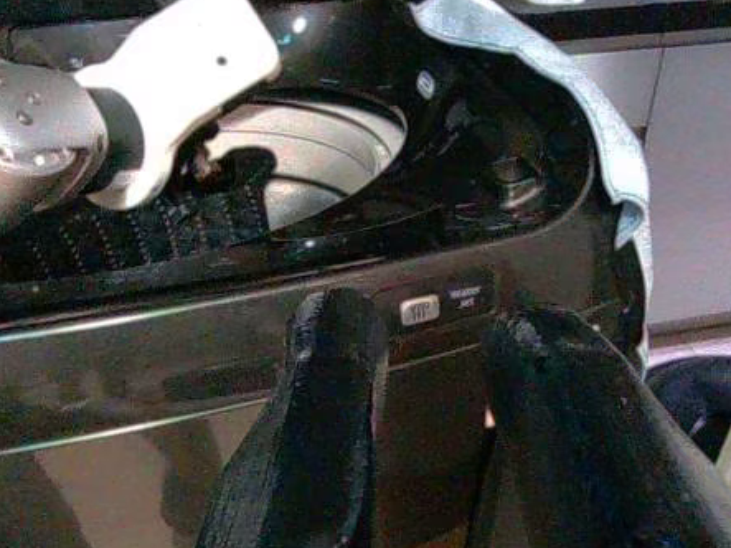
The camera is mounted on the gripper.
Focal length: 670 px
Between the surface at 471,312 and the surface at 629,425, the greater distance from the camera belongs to the surface at 471,312.
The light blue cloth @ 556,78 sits 34.0 cm from the camera.
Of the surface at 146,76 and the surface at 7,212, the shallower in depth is the surface at 7,212.
